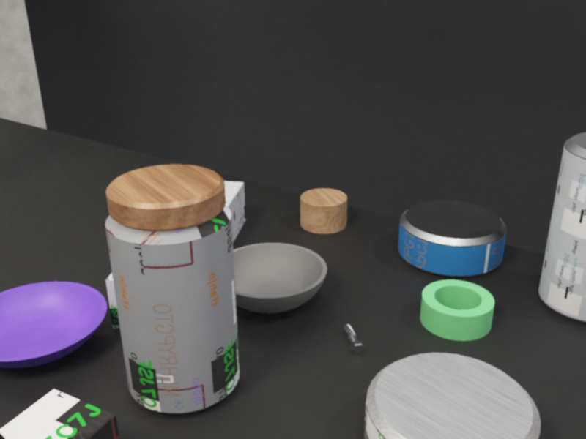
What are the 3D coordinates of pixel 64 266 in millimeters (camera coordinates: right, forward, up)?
(-188, 520, -39)

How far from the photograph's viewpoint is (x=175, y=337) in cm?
33.0

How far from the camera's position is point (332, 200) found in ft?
1.874

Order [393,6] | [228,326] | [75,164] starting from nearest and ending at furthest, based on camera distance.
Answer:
[228,326], [75,164], [393,6]

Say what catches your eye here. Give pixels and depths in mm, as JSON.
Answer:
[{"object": "cylinder", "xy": [323, 211], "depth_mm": 562}, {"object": "bowl", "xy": [47, 321], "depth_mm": 438}]

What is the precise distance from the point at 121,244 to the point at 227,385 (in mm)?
107

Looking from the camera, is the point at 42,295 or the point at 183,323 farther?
the point at 42,295

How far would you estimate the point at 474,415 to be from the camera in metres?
0.305

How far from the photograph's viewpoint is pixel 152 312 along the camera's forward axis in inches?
12.75

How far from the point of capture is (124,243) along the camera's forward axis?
12.29 inches

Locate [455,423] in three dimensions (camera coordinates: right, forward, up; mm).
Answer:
(78, 300, -97)

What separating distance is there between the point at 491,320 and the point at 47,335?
0.983ft

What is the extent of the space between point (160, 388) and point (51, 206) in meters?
0.354

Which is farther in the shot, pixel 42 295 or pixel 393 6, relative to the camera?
pixel 393 6

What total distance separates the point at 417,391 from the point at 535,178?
1.871 feet

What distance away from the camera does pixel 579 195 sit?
0.407 m

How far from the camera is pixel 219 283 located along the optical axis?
332mm

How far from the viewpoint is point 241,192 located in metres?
0.575
